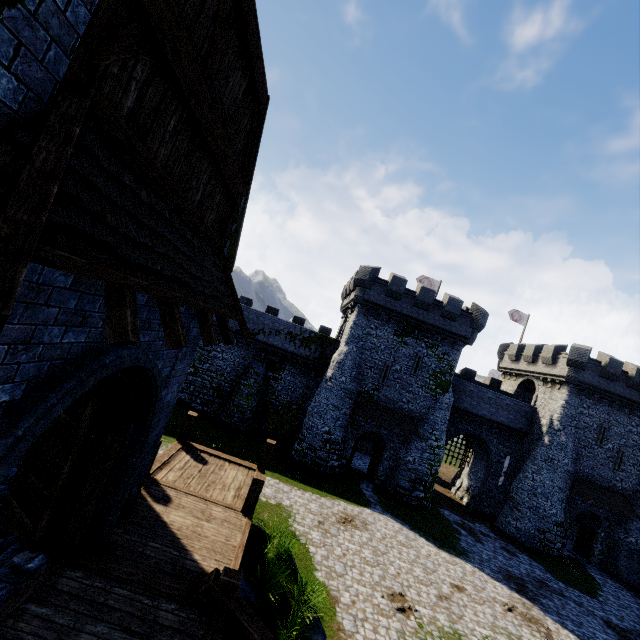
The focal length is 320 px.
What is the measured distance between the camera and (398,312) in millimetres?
27109

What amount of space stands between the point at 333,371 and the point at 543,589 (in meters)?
18.8

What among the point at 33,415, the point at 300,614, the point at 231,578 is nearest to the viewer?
the point at 33,415

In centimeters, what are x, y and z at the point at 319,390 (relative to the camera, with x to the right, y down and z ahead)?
(-4, 597, 2709)

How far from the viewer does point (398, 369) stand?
27297 millimetres

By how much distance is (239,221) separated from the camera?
7.17 metres

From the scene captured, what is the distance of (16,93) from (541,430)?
37.0 metres

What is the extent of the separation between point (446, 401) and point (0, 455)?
28.7 metres

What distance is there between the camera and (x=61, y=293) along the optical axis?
304 cm

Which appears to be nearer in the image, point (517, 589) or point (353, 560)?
point (353, 560)

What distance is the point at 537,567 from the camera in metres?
22.6

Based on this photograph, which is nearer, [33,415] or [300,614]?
[33,415]

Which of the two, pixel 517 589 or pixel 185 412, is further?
pixel 185 412

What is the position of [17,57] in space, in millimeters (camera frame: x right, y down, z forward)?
(-1859, -1613, 1967)

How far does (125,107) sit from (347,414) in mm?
25837

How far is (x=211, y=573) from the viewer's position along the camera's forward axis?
5730mm

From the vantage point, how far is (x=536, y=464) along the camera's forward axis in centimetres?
2794

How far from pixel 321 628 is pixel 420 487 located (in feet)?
69.1

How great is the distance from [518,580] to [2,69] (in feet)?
92.7

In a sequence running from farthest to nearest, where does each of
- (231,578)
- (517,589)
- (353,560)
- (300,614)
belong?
(517,589)
(353,560)
(300,614)
(231,578)

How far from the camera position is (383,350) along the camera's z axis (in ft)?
89.7

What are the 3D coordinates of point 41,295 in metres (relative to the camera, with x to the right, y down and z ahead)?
(-2.46, -0.22, 2.82)

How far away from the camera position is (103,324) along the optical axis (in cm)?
383
